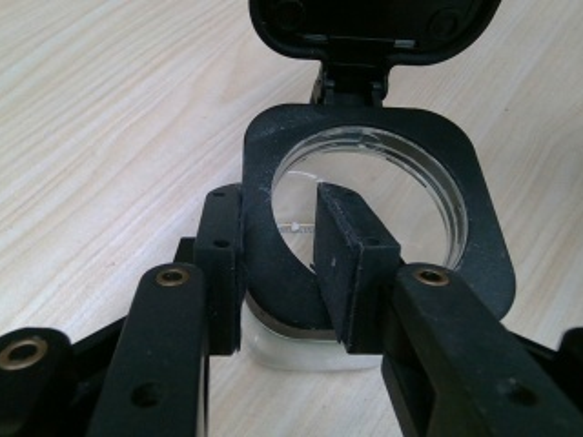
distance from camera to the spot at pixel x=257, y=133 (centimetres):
11
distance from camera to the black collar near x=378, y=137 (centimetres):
13
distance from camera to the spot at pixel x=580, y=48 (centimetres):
30
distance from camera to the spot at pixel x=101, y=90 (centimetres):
23
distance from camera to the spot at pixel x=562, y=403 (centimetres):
5
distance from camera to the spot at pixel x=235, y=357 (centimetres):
17
